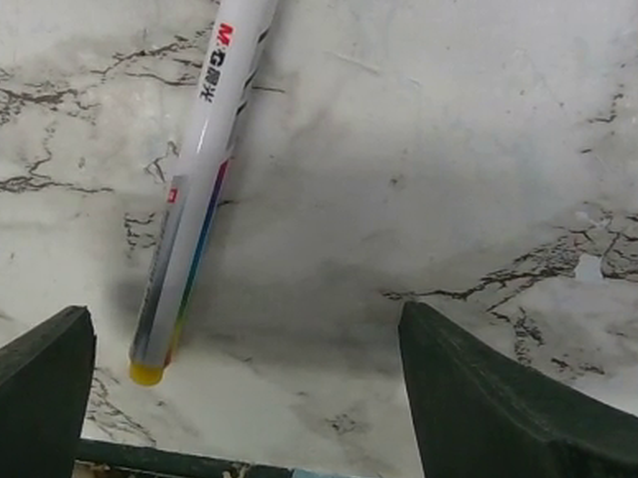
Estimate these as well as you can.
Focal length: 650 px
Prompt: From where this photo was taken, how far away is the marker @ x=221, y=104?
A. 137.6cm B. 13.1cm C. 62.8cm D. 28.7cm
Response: B.

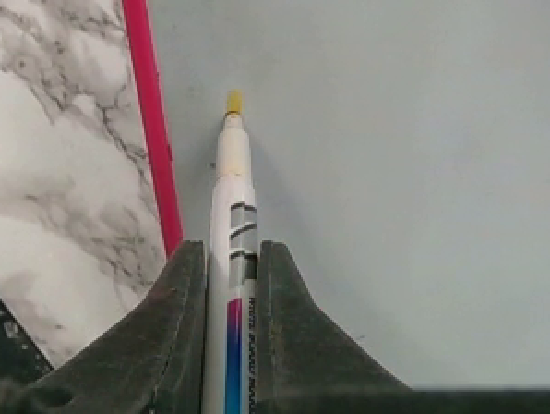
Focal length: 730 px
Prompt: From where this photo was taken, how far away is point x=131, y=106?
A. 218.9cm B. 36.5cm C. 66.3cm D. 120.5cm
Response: B.

